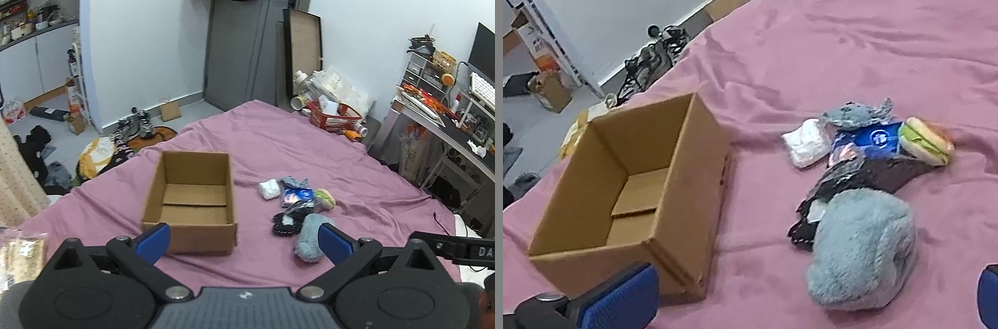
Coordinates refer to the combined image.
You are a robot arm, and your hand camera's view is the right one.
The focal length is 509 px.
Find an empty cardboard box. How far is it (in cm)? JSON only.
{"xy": [640, 200], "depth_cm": 55.6}
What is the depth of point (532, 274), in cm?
53.8
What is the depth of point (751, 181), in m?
0.530
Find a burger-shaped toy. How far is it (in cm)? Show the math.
Position in the image: (929, 139)
Endpoints: (899, 129), (953, 156)
Apparent size = sqrt((953 - 899)^2 + (156 - 129)^2) = 60 px
Real size ≈ 5.4 cm
Distance from the camera = focal length * real size / apparent size = 509 * 5.4 / 60 = 45.8 cm
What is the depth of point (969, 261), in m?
0.380
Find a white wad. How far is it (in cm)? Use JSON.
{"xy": [805, 144], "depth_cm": 50.8}
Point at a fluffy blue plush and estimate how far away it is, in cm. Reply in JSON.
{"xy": [861, 248], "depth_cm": 34.6}
